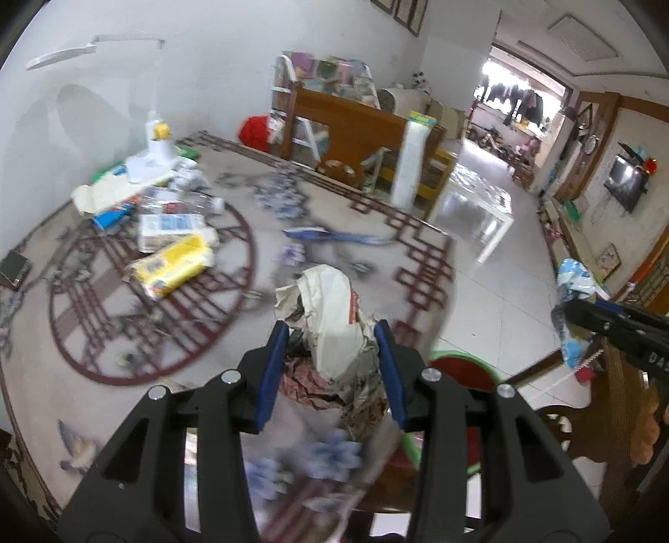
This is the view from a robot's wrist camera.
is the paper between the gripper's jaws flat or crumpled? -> it's crumpled up.
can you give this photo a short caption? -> gripper picking up trash over a patterned table
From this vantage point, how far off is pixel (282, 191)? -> 54.3 cm.
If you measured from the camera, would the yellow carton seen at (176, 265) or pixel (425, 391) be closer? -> Pixel (425, 391).
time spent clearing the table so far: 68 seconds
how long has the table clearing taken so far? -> 68 seconds
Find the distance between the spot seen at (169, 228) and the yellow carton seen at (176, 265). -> 6.4 cm.
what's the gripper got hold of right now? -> a crumpled piece of paper or wrapper
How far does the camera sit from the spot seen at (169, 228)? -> 33.9 cm.
